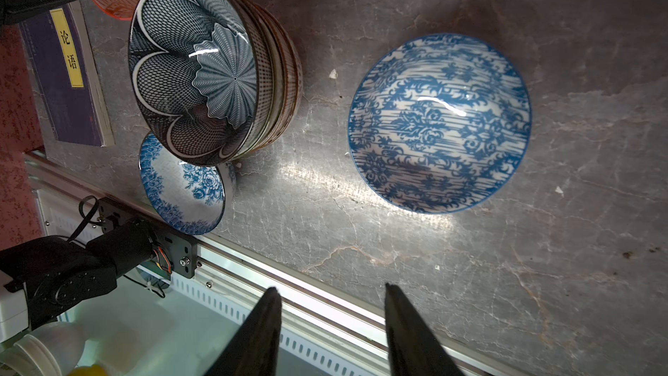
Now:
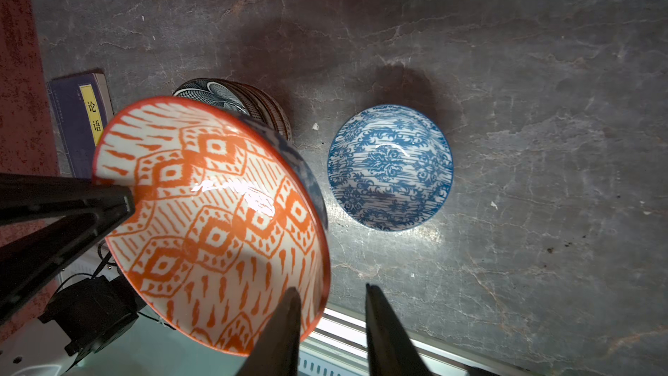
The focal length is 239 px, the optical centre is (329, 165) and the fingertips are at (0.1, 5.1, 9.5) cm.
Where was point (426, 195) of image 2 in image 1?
[478, 170]
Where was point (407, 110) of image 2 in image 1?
[472, 44]
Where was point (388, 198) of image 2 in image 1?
[421, 171]
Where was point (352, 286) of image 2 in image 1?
[362, 273]
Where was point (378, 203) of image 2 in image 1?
[408, 176]
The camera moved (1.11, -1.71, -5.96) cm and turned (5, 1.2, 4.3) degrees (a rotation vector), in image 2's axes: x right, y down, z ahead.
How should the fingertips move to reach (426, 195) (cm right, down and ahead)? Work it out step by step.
In image 1: (478, 170)
Lens distortion: small
Corrected for the turn = (478, 170) rotated by (-5, -1.2, -4.3) degrees = (472, 180)
Shift in x = 472 − 426 = 46 px
Pixels from centre = 472 − 329 = 143 px
Depth = (focal length × move right − pixels from centre × move ahead) / shift = (239 × 1.11 − 143 × (-5.96)) / 46 = (265.29 − (-852.28)) / 46 = 1117.57 / 46 = 24.3 cm
Right of the camera ≈ 10.0 cm
Down from the camera ≈ 2.8 cm
From the fingertips = (right, down, depth) − fingertips = (10.0, 2.8, 24.3) − (0.1, 5.1, 9.5) = (9.9, -2.3, 14.8) cm
If I closed now, would that point be between the fingertips? no
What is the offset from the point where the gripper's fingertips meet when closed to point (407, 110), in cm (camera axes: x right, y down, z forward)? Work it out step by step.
In image 1: (472, 44)
Lens distortion: small
Corrected for the turn = (472, 44) rotated by (-5, -1.2, -4.3) degrees = (452, 61)
Shift in y = 61 − 110 = -49 px
Pixels from centre = 61 − 165 = -104 px
Depth = (focal length × move down − pixels from centre × move ahead) / shift = (239 × (-1.71) − (-104) × (-5.96)) / (-49) = (-408.69 − 619.84) / (-49) = -1028.53 / (-49) = 21.0 cm
Right of the camera ≈ 6.9 cm
Down from the camera ≈ -4.5 cm
From the fingertips = (right, down, depth) − fingertips = (6.9, -4.5, 21.0) − (0.1, 5.1, 9.5) = (6.8, -9.6, 11.5) cm
If I closed now, would that point be between the fingertips? no
